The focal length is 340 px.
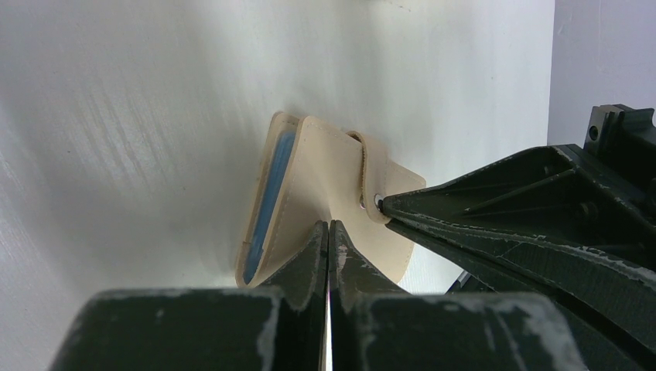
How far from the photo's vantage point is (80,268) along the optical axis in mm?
101

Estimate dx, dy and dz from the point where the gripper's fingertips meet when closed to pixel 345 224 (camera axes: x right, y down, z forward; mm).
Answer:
(8, -1, 11)

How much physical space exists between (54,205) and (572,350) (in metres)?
0.120

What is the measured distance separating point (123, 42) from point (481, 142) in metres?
0.291

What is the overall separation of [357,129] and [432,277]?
158 mm

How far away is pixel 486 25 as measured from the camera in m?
0.281

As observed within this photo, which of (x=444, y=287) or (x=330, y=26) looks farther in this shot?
(x=444, y=287)

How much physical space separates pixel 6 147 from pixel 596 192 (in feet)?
0.595

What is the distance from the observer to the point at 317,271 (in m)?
0.089

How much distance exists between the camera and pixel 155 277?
117 millimetres

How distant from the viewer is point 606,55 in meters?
0.467

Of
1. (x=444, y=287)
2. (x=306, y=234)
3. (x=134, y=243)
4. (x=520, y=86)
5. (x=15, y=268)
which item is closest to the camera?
(x=15, y=268)

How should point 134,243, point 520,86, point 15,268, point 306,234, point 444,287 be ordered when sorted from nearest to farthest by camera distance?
point 15,268
point 134,243
point 306,234
point 444,287
point 520,86

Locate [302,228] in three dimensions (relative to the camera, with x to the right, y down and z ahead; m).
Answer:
(-0.013, 0.017, 0.141)

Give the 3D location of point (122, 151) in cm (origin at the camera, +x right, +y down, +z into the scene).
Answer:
(-6.6, -1.1, 10.5)

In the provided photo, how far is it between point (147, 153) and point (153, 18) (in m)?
0.043

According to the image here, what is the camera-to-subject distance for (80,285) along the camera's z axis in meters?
0.102

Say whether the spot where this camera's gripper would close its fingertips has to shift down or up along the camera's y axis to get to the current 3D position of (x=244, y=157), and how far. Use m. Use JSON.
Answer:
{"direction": "up", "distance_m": 0.031}

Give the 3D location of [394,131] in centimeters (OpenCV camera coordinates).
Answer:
(3.8, -3.4, 20.8)

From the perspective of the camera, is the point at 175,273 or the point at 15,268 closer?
the point at 15,268

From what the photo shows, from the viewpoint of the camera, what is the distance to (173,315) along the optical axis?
3.2 cm

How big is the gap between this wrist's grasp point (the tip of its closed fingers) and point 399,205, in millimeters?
35

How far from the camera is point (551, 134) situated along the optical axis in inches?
21.75

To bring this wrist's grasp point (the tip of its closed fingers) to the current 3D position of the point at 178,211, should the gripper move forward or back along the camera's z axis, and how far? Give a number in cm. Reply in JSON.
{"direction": "back", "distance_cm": 3.0}

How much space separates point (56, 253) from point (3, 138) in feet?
0.111

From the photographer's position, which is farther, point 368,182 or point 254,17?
point 368,182

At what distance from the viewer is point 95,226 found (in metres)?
0.102
